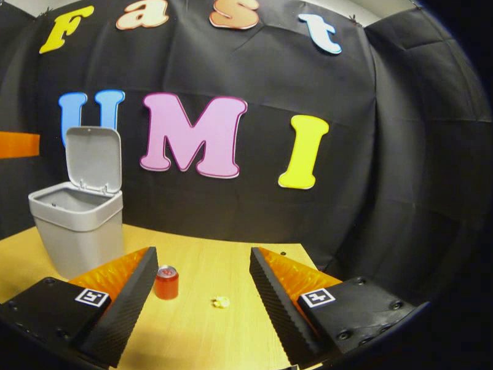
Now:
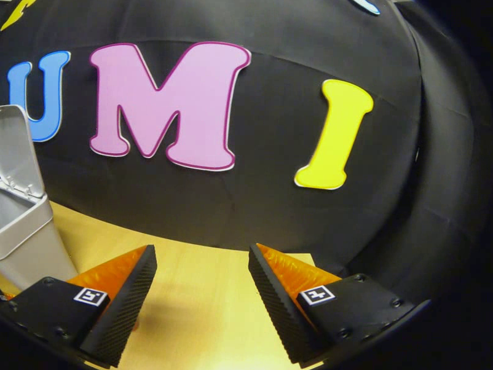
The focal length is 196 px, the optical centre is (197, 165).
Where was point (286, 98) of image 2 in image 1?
[268, 131]
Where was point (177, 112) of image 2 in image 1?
[204, 141]
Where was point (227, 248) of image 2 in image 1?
[235, 241]
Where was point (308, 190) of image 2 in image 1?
[290, 190]
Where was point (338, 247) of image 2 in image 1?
[322, 238]
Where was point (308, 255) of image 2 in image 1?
[300, 247]
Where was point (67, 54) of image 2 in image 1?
[122, 94]
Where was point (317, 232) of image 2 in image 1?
[301, 223]
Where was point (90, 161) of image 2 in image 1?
[138, 175]
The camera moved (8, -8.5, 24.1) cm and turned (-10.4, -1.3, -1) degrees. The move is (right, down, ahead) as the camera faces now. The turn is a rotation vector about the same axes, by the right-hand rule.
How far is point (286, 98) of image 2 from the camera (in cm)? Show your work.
Same point in image 1: (268, 131)
Lens distortion: too large to triangulate
Depth ≈ 34.8 cm
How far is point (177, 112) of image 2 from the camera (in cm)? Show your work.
Same point in image 1: (204, 141)
Lens distortion: too large to triangulate
Depth ≈ 38.6 cm
